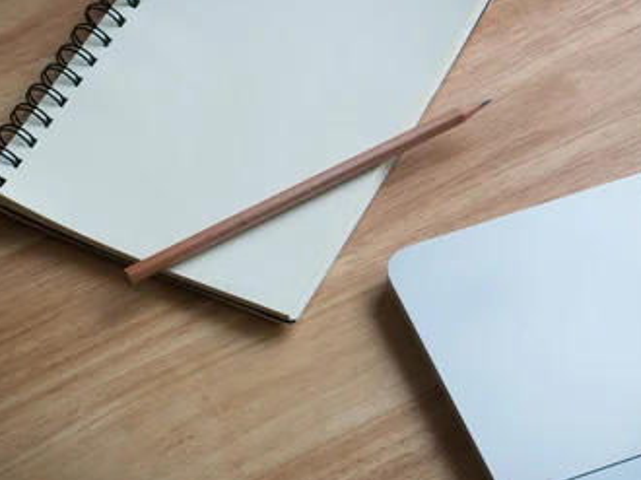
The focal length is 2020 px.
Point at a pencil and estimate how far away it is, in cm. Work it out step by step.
Location: (298, 193)
Opposite edges: (127, 274), (488, 100)
Size in pixels = √((488 − 127)² + (274 − 100)²) = 401 px
Actual size ≈ 17.5 cm
Depth = focal length × actual size / size in pixels = 2020 × 17.5 / 401 = 88.2 cm
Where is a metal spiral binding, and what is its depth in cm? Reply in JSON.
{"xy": [92, 30], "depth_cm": 92.2}
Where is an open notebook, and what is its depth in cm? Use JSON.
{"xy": [234, 88], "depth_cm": 90.8}
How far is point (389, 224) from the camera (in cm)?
89.2
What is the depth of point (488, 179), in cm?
90.5
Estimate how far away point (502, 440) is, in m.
0.825
